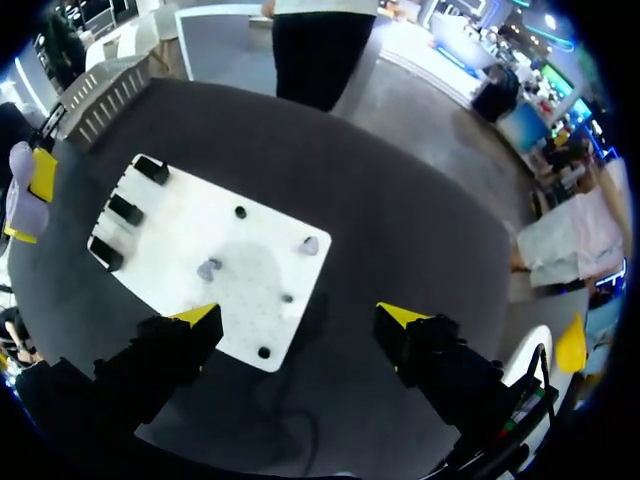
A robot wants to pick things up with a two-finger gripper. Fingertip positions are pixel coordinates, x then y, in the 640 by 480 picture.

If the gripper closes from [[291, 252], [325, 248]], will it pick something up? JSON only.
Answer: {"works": true}

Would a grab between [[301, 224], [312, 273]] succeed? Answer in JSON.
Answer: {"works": true}

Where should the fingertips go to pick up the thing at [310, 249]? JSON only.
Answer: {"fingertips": [[291, 238], [324, 259]]}

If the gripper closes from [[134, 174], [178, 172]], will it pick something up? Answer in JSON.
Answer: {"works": true}

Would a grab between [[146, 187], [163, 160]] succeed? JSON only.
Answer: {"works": true}

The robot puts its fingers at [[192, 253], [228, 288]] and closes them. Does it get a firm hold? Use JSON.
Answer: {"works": true}

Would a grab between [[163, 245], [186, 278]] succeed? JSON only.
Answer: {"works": false, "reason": "misses"}

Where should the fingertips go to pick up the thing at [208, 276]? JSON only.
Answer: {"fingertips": [[195, 264], [221, 276]]}

